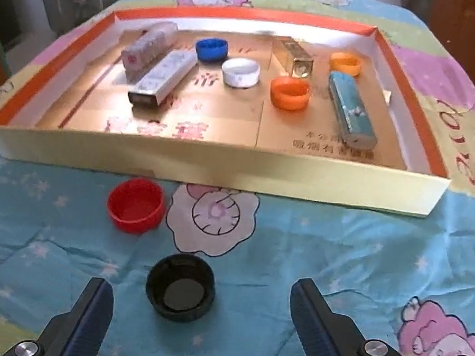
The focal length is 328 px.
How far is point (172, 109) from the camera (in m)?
0.23
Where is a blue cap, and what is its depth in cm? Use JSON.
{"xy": [212, 50], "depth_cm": 27.1}
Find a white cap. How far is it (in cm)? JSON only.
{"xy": [240, 72], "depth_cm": 24.2}
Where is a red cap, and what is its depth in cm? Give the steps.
Position in the image: (136, 203)
Opposite edges: (107, 209), (164, 202)
Size in the image = √((164 - 107)² + (209 - 202)²) = 57 px
True size ≈ 3.1 cm
Distance = focal length × true size / size in the image = 328 × 3.1 / 57 = 17.8 cm
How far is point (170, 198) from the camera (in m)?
0.18
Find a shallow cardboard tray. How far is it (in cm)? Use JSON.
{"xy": [211, 164], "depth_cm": 17.1}
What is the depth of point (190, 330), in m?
0.13
